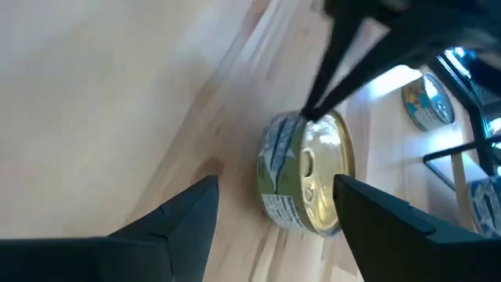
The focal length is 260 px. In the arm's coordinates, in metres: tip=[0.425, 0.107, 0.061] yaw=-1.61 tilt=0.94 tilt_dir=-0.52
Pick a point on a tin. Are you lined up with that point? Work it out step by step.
Tin: pixel (304, 172)
Spot straight below the gripper: (212, 211)
Offset right in the picture ~ 0.036 m
Offset up in the picture ~ 0.018 m
Picture right, in the arm's axes = (cos(yaw), sin(yaw)) = (cos(-1.61), sin(-1.61)) = (-0.039, -0.999)
Picture up, in the arm's axes = (-sin(yaw), cos(yaw)) = (0.999, -0.039)
Move = offset right * picture right + offset up * picture up = 0.036 * (-0.039, -0.999) + 0.018 * (0.999, -0.039) = (0.017, -0.037) m
Target = tip + move = (0.425, 0.107) + (0.017, -0.037) = (0.442, 0.070) m
Distance to move = sqrt(0.017**2 + (-0.037)**2) = 0.041 m
Lined up (within 0.02 m)? 0.041 >= 0.02, so no
